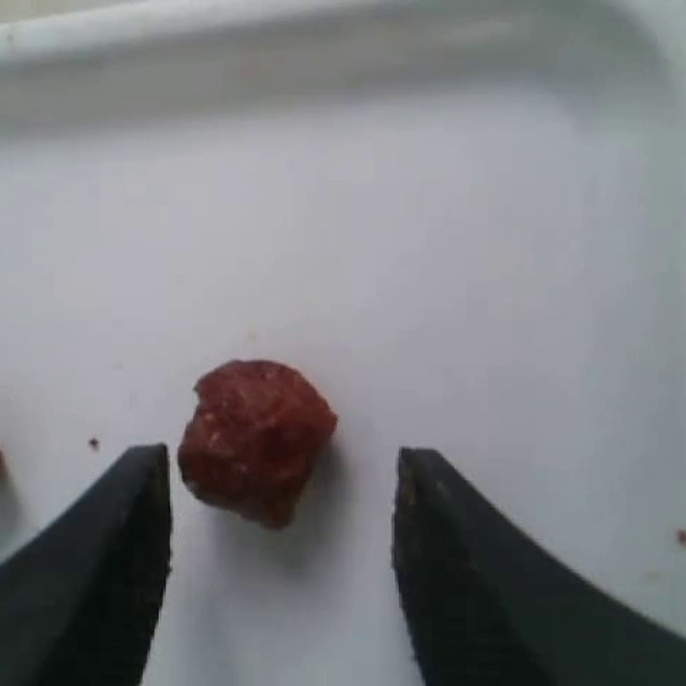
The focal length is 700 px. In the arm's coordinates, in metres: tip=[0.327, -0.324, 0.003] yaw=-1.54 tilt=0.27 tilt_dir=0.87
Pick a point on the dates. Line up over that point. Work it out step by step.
Dates: at (253, 439)
Going straight down, the gripper lands at: (290, 498)
Gap right in the image ≈ -0.006 m
Gap up in the image ≈ 0.010 m
Image right, in the arm's axes = (cos(yaw), sin(yaw)) = (cos(-1.54), sin(-1.54)) = (0.031, -1.000)
Image up, in the arm's axes = (-sin(yaw), cos(yaw)) = (1.000, 0.031)
Move = gap right × image right + gap up × image up = -0.006 × (0.031, -1.000) + 0.010 × (1.000, 0.031) = (0.010, 0.006) m
Goal = tip + move = (0.327, -0.324) + (0.010, 0.006) = (0.337, -0.318) m
Length of the move = √(0.010² + 0.006²) = 0.012 m
Lined up to begin with (within 0.02 m)? 0.012 < 0.02, so yes
